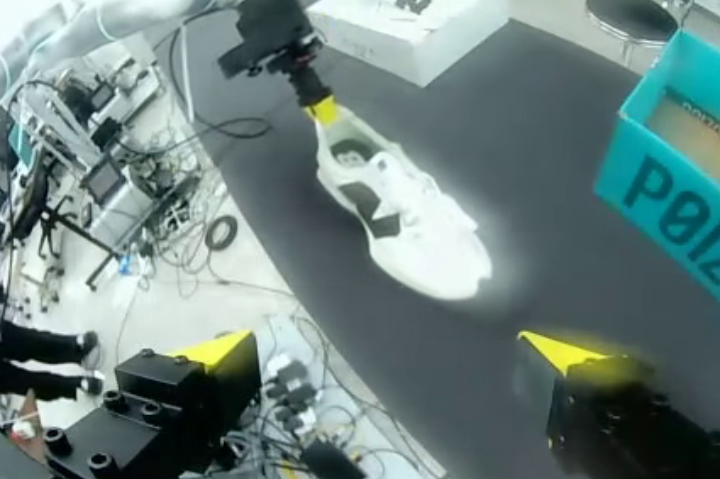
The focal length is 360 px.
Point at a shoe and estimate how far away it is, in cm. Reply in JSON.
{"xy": [420, 234], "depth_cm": 39.3}
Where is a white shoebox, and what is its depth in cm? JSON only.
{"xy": [363, 11], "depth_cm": 84.5}
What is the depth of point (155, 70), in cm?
290.6
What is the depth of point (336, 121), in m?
0.435
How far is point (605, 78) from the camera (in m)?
0.551
